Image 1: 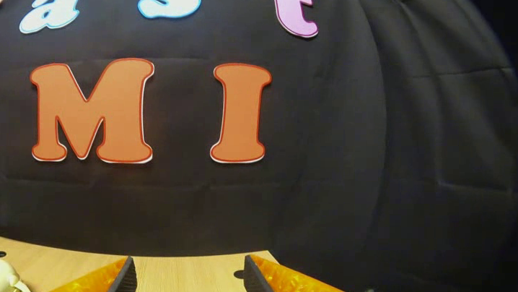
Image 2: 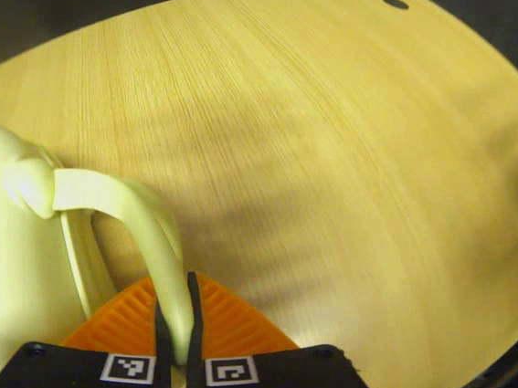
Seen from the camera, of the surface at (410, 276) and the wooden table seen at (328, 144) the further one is the wooden table seen at (328, 144).
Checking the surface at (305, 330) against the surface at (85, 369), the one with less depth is the surface at (85, 369).
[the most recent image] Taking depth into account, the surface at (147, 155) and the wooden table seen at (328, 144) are 18.7 centimetres apart.
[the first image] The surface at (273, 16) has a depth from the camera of 61.9 centimetres.
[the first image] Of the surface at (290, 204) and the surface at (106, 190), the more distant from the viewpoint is the surface at (290, 204).
